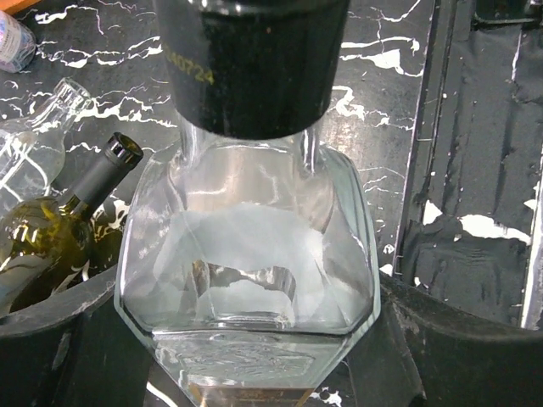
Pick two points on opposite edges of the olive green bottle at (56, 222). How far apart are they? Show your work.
True size ~ 6.4 cm
Opposite edges: (33, 199), (89, 255)
Size in the image = sqrt((89 - 33)**2 + (255 - 199)**2) = 79 px
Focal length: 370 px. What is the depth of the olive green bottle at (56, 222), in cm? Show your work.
Depth = focal length * true size / size in the image = 370 * 6.4 / 79 = 30.0 cm
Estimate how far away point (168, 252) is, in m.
0.091
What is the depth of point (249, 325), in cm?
8.5
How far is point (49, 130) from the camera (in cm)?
34.4
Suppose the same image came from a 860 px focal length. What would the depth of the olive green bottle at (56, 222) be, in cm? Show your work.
Depth = focal length * true size / size in the image = 860 * 6.4 / 79 = 69.7 cm
